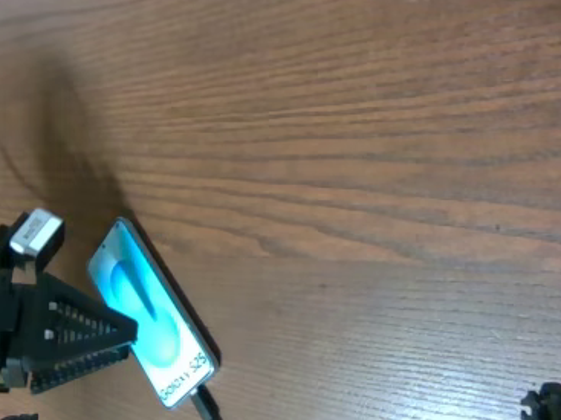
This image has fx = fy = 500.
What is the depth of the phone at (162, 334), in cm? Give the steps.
Physical size ≈ 14.5 cm
Edges: (105, 235), (194, 388)
Size in pixels = sqrt((194 - 105)^2 + (388 - 235)^2) = 177 px
Depth = focal length * physical size / size in pixels = 500 * 14.5 / 177 = 41.0 cm
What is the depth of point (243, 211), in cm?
33.7
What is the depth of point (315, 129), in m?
0.302
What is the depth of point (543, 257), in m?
0.238
